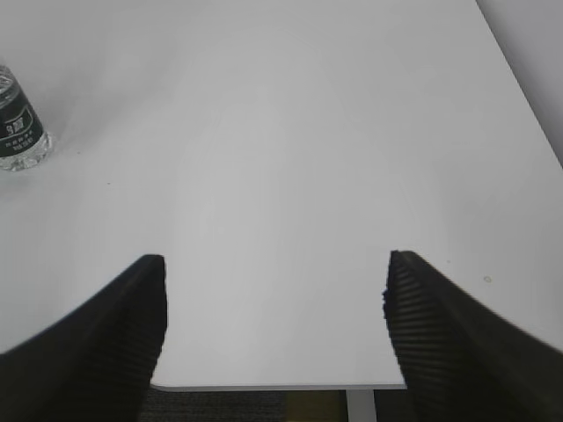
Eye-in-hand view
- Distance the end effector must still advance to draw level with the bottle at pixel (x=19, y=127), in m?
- Projected onto the approach axis, the distance from the fingertips to the bottle at pixel (x=19, y=127) comes to 0.306 meters.
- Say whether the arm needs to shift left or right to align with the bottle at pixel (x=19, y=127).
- With the gripper as reference, the bottle at pixel (x=19, y=127) sits to the left.
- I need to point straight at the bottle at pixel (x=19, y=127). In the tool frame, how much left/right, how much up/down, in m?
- The in-plane displacement from the gripper axis to the bottle at pixel (x=19, y=127) amounts to 0.239 meters to the left and 0.039 meters down.
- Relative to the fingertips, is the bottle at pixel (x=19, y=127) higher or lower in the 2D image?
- In the 2D image, the bottle at pixel (x=19, y=127) appears higher than the fingertips.
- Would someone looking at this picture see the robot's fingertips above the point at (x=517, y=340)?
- Yes.
